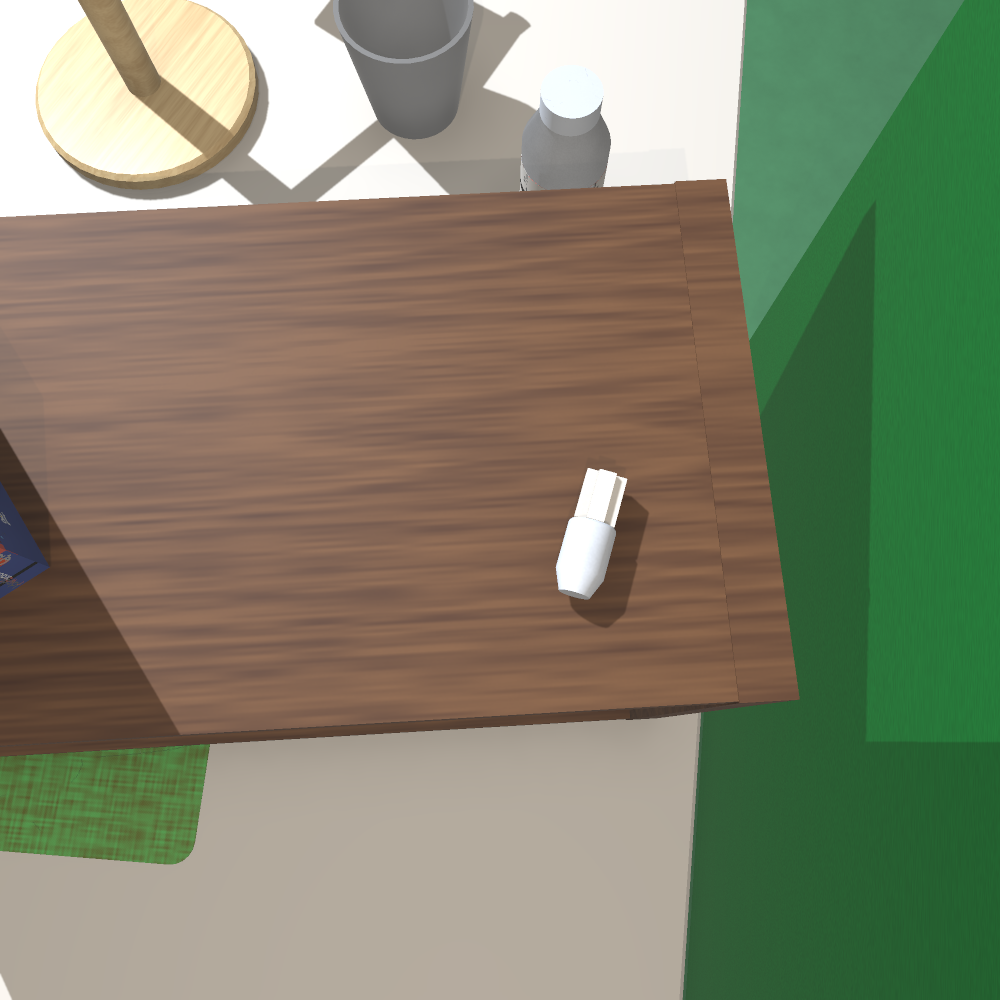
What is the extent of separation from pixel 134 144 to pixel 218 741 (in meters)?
0.356

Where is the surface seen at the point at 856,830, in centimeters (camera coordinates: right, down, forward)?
(27.4, 25.4, 68.8)

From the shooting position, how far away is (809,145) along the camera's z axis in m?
1.491

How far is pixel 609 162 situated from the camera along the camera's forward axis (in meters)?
0.554

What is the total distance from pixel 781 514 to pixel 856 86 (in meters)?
0.939

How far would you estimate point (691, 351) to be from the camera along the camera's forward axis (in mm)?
275

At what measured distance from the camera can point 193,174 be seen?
0.544 metres

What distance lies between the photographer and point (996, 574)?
0.532 metres

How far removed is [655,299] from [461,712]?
0.455 feet

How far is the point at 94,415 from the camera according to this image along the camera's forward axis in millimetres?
269

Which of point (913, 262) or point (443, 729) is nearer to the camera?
point (443, 729)

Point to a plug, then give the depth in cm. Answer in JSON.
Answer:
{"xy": [590, 534], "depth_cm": 24.7}

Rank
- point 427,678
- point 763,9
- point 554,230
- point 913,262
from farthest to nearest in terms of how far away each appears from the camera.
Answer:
point 763,9 > point 913,262 > point 554,230 > point 427,678

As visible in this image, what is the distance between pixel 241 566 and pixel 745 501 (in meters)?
0.147

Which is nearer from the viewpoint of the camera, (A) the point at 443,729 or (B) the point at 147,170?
(A) the point at 443,729

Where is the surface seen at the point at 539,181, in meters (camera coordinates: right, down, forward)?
(0.020, -0.165, 0.465)

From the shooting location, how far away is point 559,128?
1.415 ft

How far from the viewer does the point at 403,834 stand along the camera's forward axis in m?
0.453
